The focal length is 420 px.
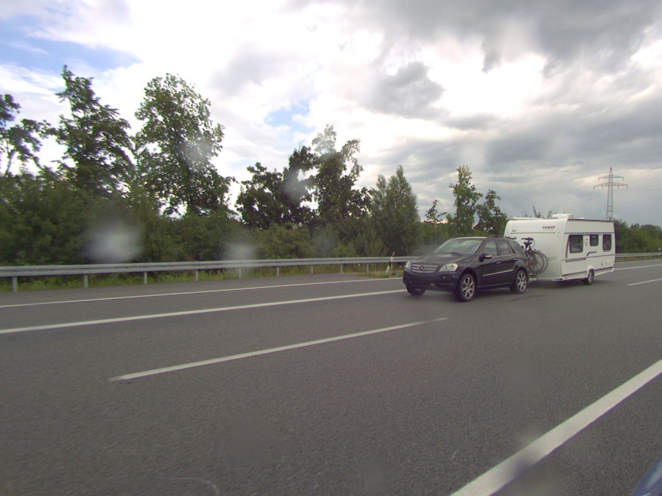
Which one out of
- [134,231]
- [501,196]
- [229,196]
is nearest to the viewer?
[134,231]

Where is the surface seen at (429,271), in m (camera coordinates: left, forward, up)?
(-2.71, 11.39, -0.61)

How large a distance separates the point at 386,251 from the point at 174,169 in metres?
14.9

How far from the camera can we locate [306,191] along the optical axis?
103 feet

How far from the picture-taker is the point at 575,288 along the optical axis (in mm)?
14129

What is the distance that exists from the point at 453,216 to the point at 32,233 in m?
40.7

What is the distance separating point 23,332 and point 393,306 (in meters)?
7.06

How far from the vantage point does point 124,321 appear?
800cm

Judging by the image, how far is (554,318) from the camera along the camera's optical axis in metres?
8.19

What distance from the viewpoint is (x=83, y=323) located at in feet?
25.4

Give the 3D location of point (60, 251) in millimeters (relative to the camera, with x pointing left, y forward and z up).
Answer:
(10568, 16667, -110)

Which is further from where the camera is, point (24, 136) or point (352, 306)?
point (24, 136)

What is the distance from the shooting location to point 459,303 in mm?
10227

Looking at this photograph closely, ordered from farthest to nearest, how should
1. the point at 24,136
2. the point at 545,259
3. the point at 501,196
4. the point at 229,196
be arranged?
the point at 501,196
the point at 24,136
the point at 229,196
the point at 545,259

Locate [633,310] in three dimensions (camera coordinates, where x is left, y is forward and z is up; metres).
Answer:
(-6.72, 9.09, -1.35)

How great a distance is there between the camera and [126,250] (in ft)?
56.8

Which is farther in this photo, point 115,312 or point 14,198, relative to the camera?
point 14,198

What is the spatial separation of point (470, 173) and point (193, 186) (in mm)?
30750

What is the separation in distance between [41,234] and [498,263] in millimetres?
16513

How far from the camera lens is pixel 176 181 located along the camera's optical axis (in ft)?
92.6

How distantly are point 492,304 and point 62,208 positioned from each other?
1696 cm

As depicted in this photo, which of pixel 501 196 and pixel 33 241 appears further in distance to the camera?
pixel 501 196

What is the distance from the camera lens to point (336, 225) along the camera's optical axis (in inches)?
1180
